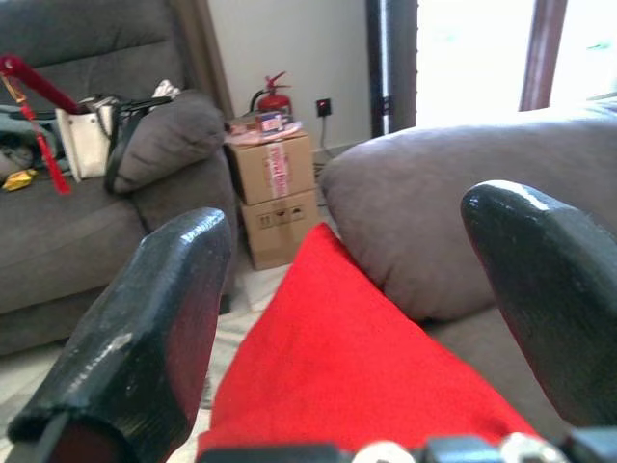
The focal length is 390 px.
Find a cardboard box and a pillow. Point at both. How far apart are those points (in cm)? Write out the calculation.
Cardboard box: at (271, 171), depth ≈ 112.9 cm
Pillow: at (180, 134), depth ≈ 83.9 cm
Offset across the image ≈ 17.2 cm
Depth offset = 112.9 - 83.9 = 29.0 cm
Distance = √(offset across the image² + depth offset²) = √(17.2² + 29.0²) = 33.7 cm
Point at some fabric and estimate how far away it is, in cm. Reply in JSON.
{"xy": [333, 367], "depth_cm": 35.7}
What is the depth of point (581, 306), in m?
0.063
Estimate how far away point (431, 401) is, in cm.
30.1
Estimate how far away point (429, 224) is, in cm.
40.0
